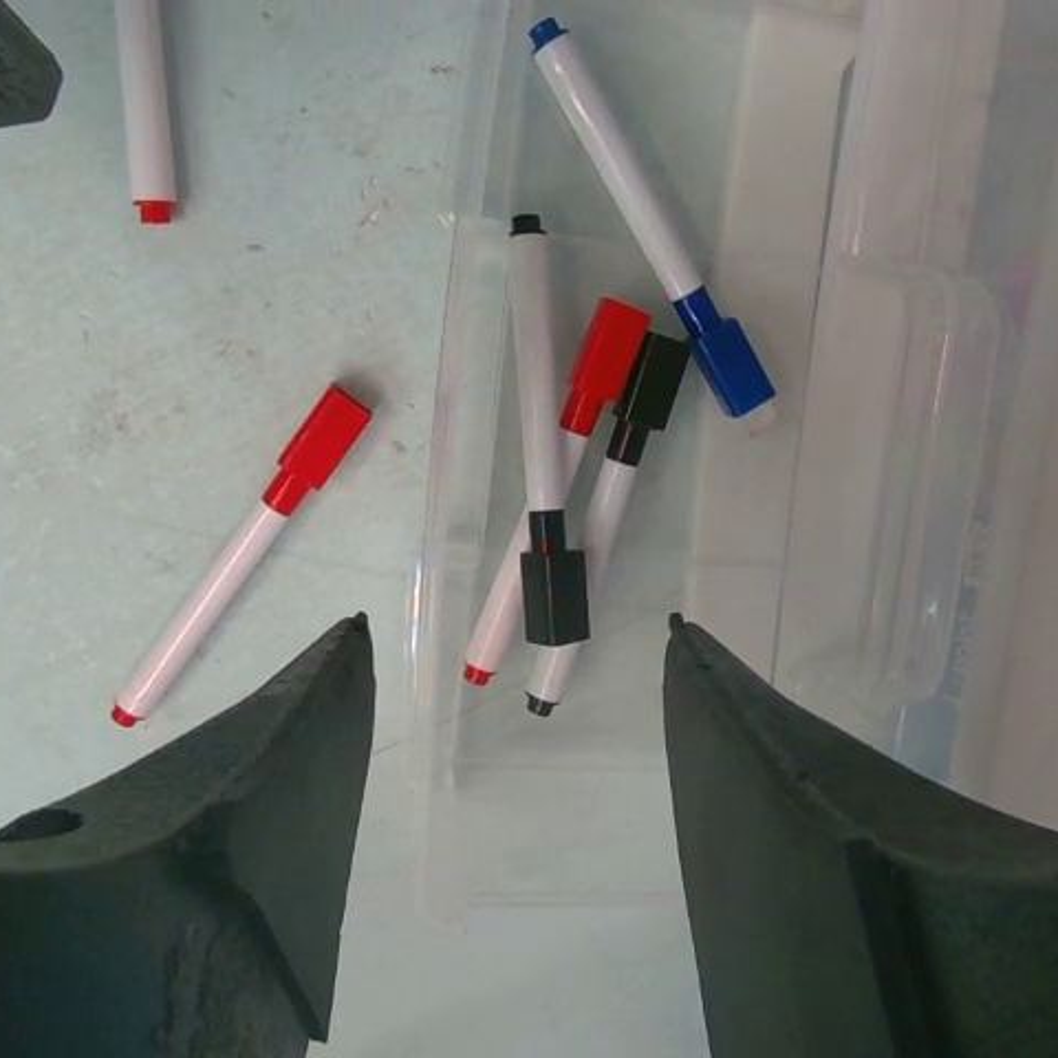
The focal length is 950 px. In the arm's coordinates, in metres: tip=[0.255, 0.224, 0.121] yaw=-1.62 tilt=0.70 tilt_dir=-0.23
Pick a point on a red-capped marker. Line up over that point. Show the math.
Red-capped marker: at (336, 424)
Spot straight below the gripper: (456, 508)
Error right in the image ≈ -0.030 m
Error up in the image ≈ 0.025 m
Image right, in the arm's axes = (cos(yaw), sin(yaw)) = (cos(-1.62), sin(-1.62)) = (-0.049, -0.999)
Image up, in the arm's axes = (-sin(yaw), cos(yaw)) = (0.999, -0.049)
Move = error right · image right + error up · image up = -0.030 · (-0.049, -0.999) + 0.025 · (0.999, -0.049) = (0.026, 0.029) m
New position = tip + move = (0.255, 0.224) + (0.026, 0.029) = (0.281, 0.253) m
Length of the move = √(0.026² + 0.029²) = 0.039 m
Lined up already (within 0.02 m)? 0.039 ≥ 0.02, so no
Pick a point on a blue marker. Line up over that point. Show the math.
Blue marker: at (717, 340)
Spot straight below the gripper: (456, 508)
Error right in the image ≈ 0.063 m
Error up in the image ≈ 0.045 m
Image right, in the arm's axes = (cos(yaw), sin(yaw)) = (cos(-1.62), sin(-1.62)) = (-0.049, -0.999)
Image up, in the arm's axes = (-sin(yaw), cos(yaw)) = (0.999, -0.049)
Move = error right · image right + error up · image up = 0.063 · (-0.049, -0.999) + 0.045 · (0.999, -0.049) = (0.042, -0.065) m
New position = tip + move = (0.255, 0.224) + (0.042, -0.065) = (0.297, 0.159) m
Length of the move = √(0.042² + (-0.065)²) = 0.077 m
Lined up already (within 0.02 m)? 0.077 ≥ 0.02, so no
